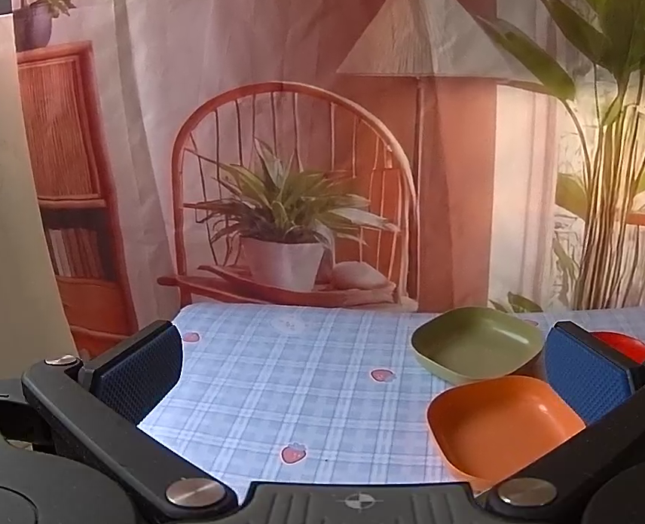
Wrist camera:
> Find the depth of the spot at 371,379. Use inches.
25.6 inches
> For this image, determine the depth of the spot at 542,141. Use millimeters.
738 millimeters
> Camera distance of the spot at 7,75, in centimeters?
99.2 centimeters
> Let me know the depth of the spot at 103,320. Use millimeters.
1090 millimeters
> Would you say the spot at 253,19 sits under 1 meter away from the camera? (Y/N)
Y
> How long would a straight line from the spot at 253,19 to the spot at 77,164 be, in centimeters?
43.3 centimeters
